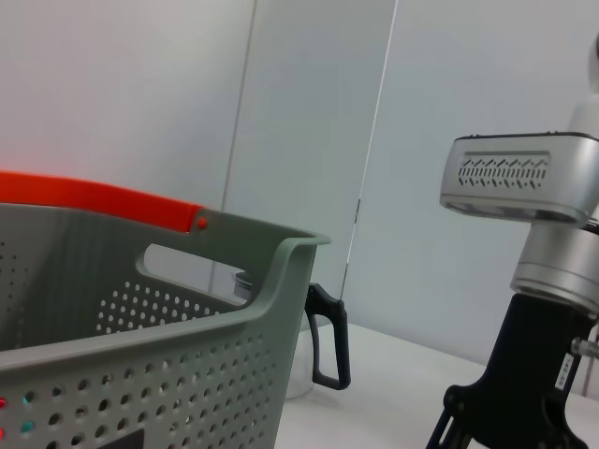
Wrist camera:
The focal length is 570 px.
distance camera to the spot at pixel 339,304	58.1 centimetres.
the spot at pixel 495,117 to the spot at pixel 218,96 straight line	46.3 centimetres.
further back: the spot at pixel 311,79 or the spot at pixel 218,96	The spot at pixel 311,79.
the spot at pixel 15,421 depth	18.5 centimetres.
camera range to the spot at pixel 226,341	27.3 centimetres.
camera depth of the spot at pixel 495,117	86.4 centimetres.
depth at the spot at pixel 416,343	92.7 centimetres.
